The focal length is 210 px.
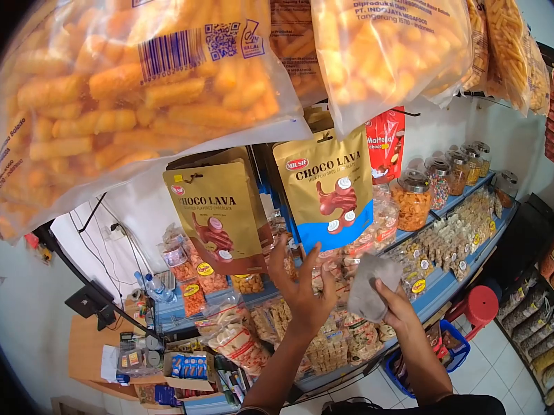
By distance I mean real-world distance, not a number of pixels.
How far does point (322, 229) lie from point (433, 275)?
0.994 meters

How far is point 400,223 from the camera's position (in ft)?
3.374

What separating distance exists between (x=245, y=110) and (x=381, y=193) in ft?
3.319

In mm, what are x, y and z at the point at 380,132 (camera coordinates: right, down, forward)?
(265, -196, 482)

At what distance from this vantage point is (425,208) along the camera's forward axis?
954 mm

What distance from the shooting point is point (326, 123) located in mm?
384

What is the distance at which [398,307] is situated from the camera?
0.379 metres

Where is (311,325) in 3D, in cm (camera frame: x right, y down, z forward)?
(5.6, 20.6, 32.8)

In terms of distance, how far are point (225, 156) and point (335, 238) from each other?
259 mm

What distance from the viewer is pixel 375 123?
1.561 feet

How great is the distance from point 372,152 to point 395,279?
330 mm

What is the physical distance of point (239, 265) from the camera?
1.311ft

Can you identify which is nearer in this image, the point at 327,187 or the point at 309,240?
the point at 327,187

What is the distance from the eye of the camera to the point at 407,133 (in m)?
1.183

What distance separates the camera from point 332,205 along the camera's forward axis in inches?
14.35

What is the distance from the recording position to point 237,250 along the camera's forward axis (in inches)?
14.72

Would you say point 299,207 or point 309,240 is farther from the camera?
point 309,240

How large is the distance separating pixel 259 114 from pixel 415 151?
5.265 feet

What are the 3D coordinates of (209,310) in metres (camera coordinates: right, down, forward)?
(-0.282, 0.416, 0.766)

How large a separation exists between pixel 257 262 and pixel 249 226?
8.7 centimetres
